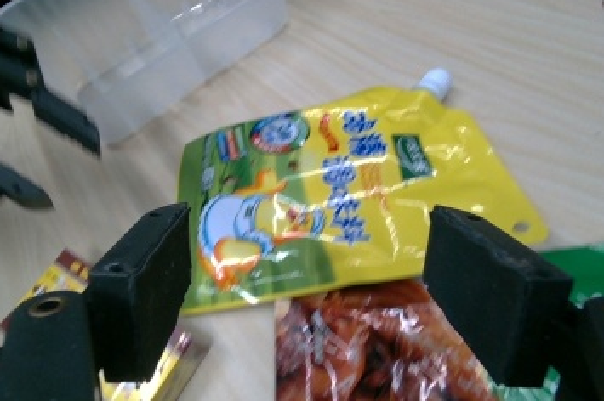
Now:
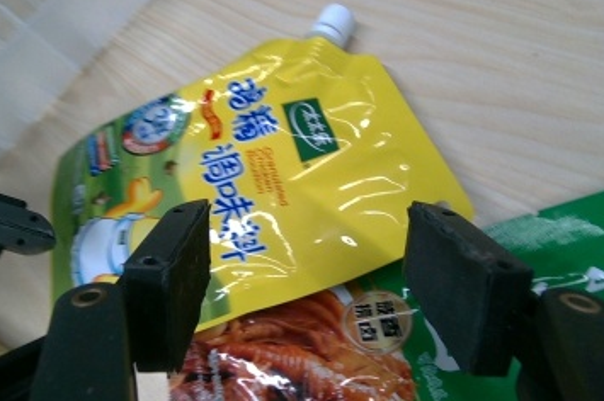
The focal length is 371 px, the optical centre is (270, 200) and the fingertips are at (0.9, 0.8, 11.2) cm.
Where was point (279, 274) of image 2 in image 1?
[379, 259]
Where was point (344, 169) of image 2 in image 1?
[438, 190]
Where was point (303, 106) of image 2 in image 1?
[407, 139]
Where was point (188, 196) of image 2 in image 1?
[308, 190]
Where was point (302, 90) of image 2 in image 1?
[405, 127]
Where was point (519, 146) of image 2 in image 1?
[581, 198]
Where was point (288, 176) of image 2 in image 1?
[390, 188]
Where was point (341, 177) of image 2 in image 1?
[435, 195]
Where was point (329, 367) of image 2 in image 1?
[417, 334]
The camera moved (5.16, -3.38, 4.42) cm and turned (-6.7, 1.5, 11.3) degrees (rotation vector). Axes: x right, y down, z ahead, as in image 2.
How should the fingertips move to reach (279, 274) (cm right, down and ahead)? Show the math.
Match in image 1: (379, 259)
Lens distortion: small
Without the rotation = (379, 259) rotated by (6.7, -1.5, -11.3) degrees = (373, 194)
Disparity in x = 373 - 279 = 94 px
Pixels from centre = 373 - 270 = 103 px
Depth = (focal length * move right - pixels from centre * move ahead) / disparity = (371 * 5.16 - 103 * 4.42) / 94 = (1914.36 - 455.26) / 94 = 1459.1 / 94 = 15.5 cm
Right of the camera = (x - centre x) * depth / focal length = (279 - 270) * 15.5 / 371 = 0.4 cm
Down from the camera = (y - centre y) * depth / focal length = (274 - 200) * 15.5 / 371 = 3.1 cm
From the fingertips = (right, down, depth) - fingertips = (0.4, 3.1, 15.5) - (0.9, 0.8, 11.2) = (-0.5, 2.3, 4.3) cm
Between the fingers? no
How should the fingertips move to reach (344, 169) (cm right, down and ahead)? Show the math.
Match in image 1: (438, 190)
Lens distortion: small
Without the rotation = (438, 190) rotated by (6.7, -1.5, -11.3) degrees = (419, 115)
Disparity in x = 419 - 344 = 75 px
Pixels from centre = 419 - 270 = 149 px
Depth = (focal length * move right - pixels from centre * move ahead) / disparity = (371 * 5.16 - 149 * 4.42) / 75 = (1914.36 - 658.58) / 75 = 1255.78 / 75 = 16.7 cm
Right of the camera = (x - centre x) * depth / focal length = (344 - 270) * 16.7 / 371 = 3.3 cm
Down from the camera = (y - centre y) * depth / focal length = (169 - 200) * 16.7 / 371 = -1.4 cm
From the fingertips = (right, down, depth) - fingertips = (3.3, -1.4, 16.7) - (0.9, 0.8, 11.2) = (2.4, -2.2, 5.5) cm
Between the fingers? no
